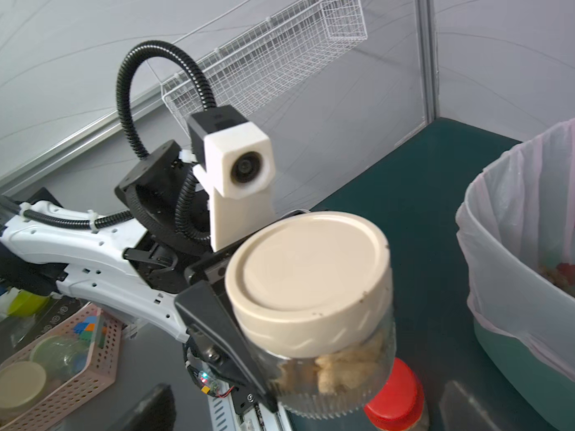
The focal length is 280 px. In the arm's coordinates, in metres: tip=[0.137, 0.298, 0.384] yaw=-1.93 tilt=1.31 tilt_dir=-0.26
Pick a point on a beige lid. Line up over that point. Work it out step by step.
Beige lid: pixel (307, 281)
Going straight down, the gripper lands: below the image
Error right in the image ≈ 0.003 m
Error up in the image ≈ 0.044 m
Image right, in the arm's axes = (cos(yaw), sin(yaw)) = (cos(-1.93), sin(-1.93)) = (-0.352, -0.936)
Image up, in the arm's axes = (-sin(yaw), cos(yaw)) = (0.936, -0.352)
Move = error right * image right + error up * image up = 0.003 * (-0.352, -0.936) + 0.044 * (0.936, -0.352) = (0.040, -0.018) m
Goal = tip + move = (0.137, 0.298) + (0.040, -0.018) = (0.177, 0.280) m
Distance to move = sqrt(0.040^2 + (-0.018)^2) = 0.044 m
Already lined up (within 0.02 m)? 0.044 >= 0.02, so no
